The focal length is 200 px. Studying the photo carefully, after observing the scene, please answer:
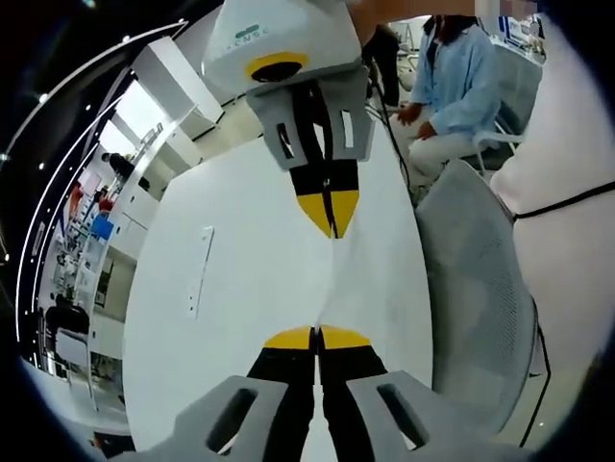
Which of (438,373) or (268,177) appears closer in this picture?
(438,373)

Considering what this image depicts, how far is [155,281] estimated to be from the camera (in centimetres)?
60.3

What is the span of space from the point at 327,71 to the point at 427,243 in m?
0.370

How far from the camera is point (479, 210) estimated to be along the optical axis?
23.5 cm

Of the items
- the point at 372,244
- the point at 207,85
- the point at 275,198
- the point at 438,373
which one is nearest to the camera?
the point at 438,373

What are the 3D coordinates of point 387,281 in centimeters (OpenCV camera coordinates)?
(14.0, 9.5, 35.5)

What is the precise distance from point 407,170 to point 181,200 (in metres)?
1.096

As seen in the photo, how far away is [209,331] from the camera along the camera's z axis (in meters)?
0.426

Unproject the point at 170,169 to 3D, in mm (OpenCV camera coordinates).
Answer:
(-2259, -968, 2542)

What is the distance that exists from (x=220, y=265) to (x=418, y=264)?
48.9 cm

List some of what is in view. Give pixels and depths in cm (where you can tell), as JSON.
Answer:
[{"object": "white table", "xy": [250, 289], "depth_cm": 44.8}, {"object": "mesh chair", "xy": [480, 289]}, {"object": "small strip", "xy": [200, 271], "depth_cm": 53.4}, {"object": "seated person", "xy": [452, 87], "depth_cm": 55.0}]

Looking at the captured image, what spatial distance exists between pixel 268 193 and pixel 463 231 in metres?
0.504

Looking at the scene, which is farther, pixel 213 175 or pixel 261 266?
pixel 213 175

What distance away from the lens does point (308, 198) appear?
0.149 m

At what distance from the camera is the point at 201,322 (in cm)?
44.6

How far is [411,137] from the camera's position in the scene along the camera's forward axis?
2.759ft

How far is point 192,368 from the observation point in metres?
0.385

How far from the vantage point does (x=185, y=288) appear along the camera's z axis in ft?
1.720
